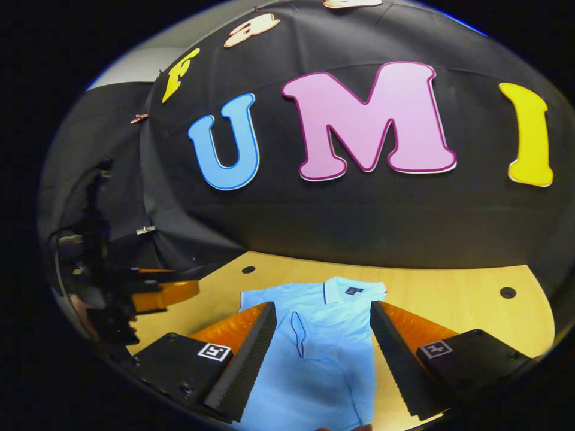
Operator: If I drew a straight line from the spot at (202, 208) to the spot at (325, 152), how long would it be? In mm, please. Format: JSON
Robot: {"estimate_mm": 587}
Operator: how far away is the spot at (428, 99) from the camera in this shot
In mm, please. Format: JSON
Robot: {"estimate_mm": 233}
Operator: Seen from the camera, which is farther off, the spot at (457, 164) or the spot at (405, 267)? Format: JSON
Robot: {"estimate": "spot at (405, 267)"}
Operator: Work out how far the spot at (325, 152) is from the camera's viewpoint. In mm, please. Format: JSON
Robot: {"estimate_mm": 409}
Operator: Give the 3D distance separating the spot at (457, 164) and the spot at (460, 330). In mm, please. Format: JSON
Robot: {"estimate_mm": 397}
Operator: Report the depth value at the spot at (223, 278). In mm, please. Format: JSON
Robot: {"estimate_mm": 669}
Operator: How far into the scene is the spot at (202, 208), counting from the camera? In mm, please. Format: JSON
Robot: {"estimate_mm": 769}
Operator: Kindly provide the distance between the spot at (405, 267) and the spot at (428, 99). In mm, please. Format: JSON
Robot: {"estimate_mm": 502}
